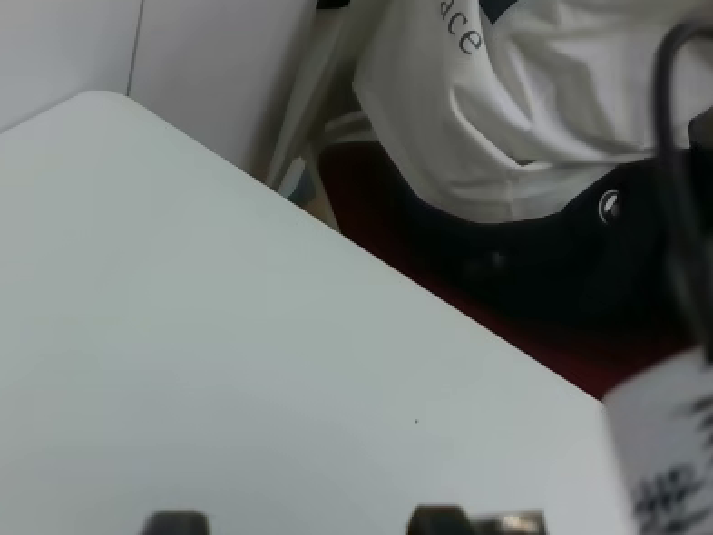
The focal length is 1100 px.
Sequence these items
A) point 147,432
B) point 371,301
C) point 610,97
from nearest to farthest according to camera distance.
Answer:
1. point 147,432
2. point 371,301
3. point 610,97

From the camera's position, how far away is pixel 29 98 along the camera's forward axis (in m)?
0.629

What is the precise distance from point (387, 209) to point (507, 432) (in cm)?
40.3

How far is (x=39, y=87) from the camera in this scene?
24.79 inches

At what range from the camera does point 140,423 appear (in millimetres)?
517

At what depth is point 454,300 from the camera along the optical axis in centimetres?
92.7

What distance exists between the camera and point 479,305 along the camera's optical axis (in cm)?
91.3

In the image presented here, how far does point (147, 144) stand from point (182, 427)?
0.226 m

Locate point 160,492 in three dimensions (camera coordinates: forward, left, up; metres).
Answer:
(0.492, 0.089, -0.102)

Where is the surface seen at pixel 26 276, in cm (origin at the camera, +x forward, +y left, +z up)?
(56.2, 17.1, -0.4)

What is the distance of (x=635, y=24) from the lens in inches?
30.12

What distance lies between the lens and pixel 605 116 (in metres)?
0.794

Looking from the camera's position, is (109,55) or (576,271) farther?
(576,271)

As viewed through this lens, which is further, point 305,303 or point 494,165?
point 494,165

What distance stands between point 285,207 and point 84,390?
205mm

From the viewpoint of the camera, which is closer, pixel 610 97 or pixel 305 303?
pixel 305 303

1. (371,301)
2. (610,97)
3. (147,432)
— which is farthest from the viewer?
(610,97)

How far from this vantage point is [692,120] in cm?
81.2

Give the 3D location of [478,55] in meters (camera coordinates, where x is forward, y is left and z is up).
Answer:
(0.807, -0.086, 0.151)

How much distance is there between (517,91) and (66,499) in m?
0.475

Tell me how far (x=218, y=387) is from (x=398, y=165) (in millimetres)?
405

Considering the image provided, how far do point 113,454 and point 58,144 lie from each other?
233 millimetres

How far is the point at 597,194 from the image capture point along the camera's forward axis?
83.7cm
